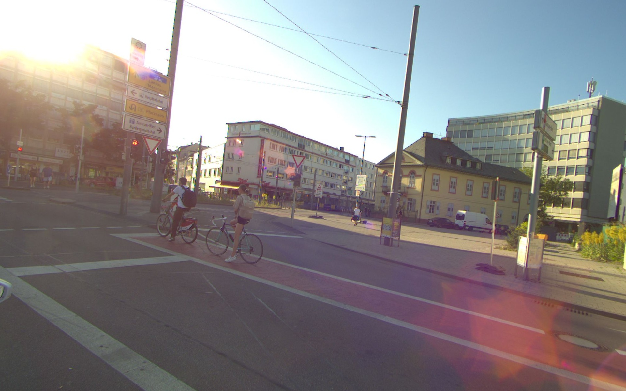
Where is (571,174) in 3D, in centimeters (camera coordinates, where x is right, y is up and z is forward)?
(5240, 577, 6566)

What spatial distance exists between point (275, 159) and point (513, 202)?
152 ft

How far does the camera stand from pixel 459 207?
5303 centimetres

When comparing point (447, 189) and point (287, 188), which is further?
point (287, 188)

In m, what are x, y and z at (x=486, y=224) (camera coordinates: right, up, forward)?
(23.50, -2.63, 43.97)

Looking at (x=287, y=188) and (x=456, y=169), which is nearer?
(x=456, y=169)

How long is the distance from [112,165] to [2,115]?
51.4 feet

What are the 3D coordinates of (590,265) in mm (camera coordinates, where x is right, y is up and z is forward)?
(13488, -2871, 15692)

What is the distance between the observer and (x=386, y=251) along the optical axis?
505 inches

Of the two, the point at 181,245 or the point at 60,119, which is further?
the point at 60,119

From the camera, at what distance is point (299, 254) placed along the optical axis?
32.2 feet

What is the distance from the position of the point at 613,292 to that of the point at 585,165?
70723 millimetres

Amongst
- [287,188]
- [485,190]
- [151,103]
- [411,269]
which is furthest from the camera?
[287,188]

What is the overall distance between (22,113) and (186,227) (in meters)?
41.6

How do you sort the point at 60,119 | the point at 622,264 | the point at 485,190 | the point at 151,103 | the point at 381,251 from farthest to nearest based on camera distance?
the point at 485,190
the point at 60,119
the point at 622,264
the point at 151,103
the point at 381,251

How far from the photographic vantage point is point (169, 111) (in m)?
16.6

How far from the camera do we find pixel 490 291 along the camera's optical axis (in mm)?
8196

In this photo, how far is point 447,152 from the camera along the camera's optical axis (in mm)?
56157

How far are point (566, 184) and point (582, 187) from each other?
14602mm

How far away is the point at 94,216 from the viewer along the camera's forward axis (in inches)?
480

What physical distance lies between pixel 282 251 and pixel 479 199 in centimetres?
5290

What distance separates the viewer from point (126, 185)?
37.4 meters

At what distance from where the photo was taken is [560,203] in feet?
194
